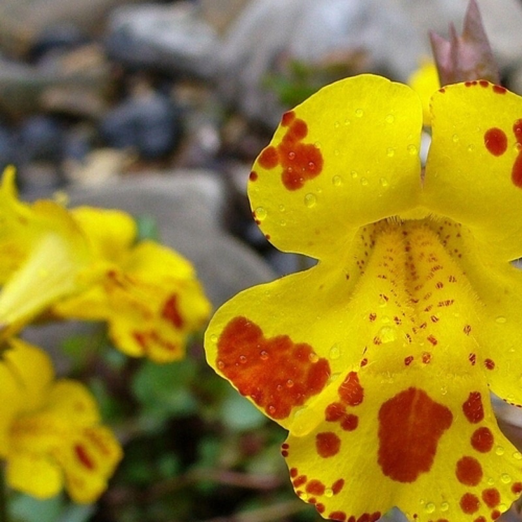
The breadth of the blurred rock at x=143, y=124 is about 2.9cm.
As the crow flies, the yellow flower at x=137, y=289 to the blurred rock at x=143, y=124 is 31.6cm.
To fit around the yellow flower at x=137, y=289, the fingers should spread 2.7cm.
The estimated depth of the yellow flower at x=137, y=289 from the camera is 17.9cm.
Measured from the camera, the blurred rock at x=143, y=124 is 48.9cm away.
